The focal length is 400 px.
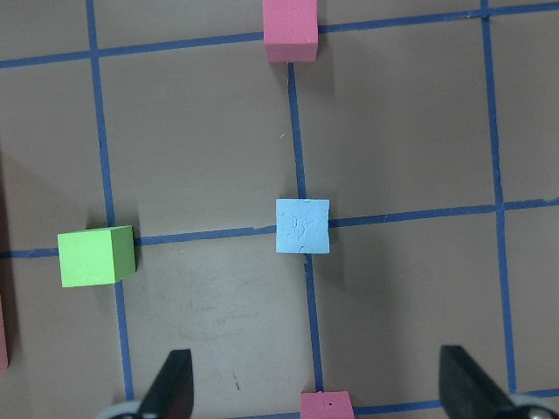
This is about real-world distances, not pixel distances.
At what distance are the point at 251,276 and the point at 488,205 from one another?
307 millimetres

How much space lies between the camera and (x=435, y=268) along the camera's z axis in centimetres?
50.4

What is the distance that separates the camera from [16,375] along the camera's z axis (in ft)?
1.699

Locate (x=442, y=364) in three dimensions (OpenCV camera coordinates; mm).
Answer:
(56, 55, 143)

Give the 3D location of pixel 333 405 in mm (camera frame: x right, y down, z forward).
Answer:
(60, 239, 489)

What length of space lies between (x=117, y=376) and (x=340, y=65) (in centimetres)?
48.3

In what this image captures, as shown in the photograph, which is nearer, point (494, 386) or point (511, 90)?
point (494, 386)

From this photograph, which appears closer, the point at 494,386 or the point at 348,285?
the point at 494,386

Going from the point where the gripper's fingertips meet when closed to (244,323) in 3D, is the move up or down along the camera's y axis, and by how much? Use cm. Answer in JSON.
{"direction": "down", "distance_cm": 8.6}

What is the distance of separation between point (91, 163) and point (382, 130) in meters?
0.366

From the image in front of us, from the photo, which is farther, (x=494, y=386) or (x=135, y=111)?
(x=135, y=111)

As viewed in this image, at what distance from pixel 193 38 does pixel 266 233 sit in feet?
0.848

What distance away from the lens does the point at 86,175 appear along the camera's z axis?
0.509 meters

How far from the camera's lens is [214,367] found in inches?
20.18

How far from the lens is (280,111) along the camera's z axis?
50.2cm

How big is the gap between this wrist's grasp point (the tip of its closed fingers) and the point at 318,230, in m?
0.287

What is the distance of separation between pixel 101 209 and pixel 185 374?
0.426 meters

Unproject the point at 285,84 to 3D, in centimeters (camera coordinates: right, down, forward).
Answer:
(0.2, -15.5, 50.1)

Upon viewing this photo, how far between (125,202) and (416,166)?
14.42 inches

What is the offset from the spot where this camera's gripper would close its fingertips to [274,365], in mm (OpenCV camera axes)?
(-23, 140, 351)

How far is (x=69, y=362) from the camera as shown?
20.31 inches

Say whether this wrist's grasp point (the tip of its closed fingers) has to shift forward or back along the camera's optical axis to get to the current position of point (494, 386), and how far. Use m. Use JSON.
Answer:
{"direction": "back", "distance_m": 0.044}

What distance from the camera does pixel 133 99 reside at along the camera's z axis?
50.5 centimetres

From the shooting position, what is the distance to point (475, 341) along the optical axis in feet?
1.658

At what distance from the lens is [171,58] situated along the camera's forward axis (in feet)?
1.648
